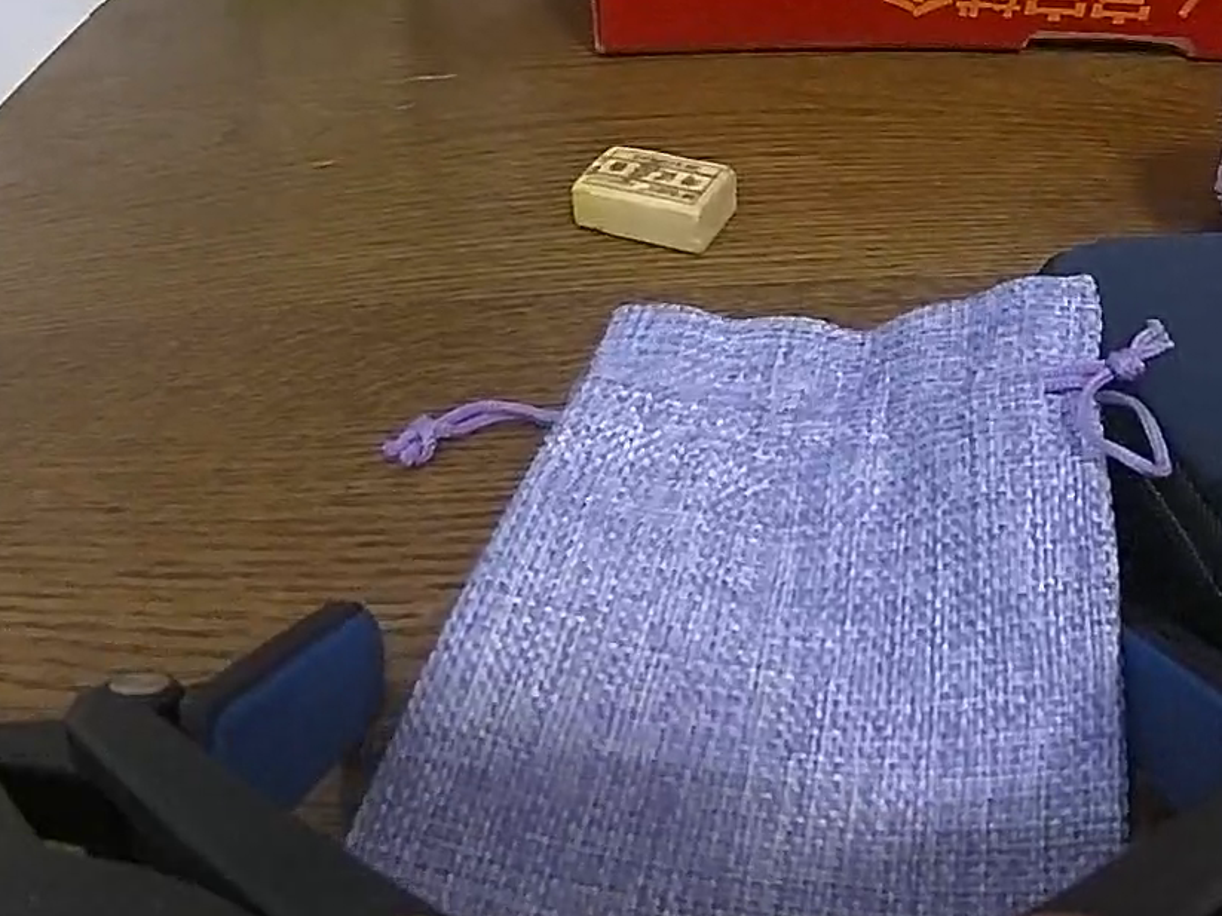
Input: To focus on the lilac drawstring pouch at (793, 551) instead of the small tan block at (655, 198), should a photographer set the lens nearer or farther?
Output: nearer
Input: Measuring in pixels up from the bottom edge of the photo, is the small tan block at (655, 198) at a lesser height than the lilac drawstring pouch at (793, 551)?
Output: no
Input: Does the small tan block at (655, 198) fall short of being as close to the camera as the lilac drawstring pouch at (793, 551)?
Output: yes
